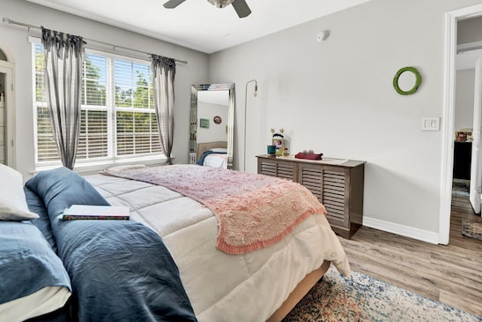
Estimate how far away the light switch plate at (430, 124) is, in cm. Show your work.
Endpoints: (421, 124), (440, 124)
True size ≈ 19.1 cm
Size in pixels = 440 - 421 = 19 px
Focal length ≈ 250 px
Distance from the camera = focal length · true size / size in pixels = 250 · 19.1 / 19 = 251.3 cm
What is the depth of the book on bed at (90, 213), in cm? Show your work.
Endpoints: (60, 213), (130, 213)
True size ≈ 29.0 cm
Size in pixels = 130 - 60 = 70 px
Distance from the camera = focal length · true size / size in pixels = 250 · 29.0 / 70 = 103.6 cm
